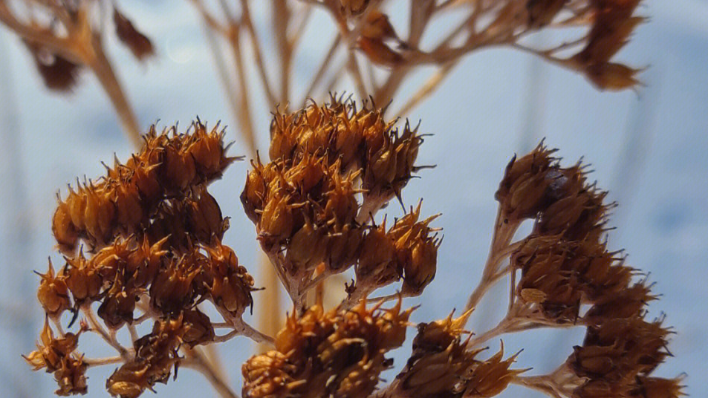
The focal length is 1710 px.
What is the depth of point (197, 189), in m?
0.18
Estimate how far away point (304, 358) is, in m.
0.16
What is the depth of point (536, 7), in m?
0.21
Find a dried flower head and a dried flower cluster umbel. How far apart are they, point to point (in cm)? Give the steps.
Dried flower head: pixel (143, 265), depth ≈ 17.1 cm
Dried flower cluster umbel: pixel (381, 264), depth ≈ 16.9 cm
Offset in the image plane ≈ 2.4 cm
Depth offset = 17.1 - 16.9 = 0.2 cm
Distance = √(offset in the image plane² + depth offset²) = √(2.4² + 0.2²) = 2.4 cm
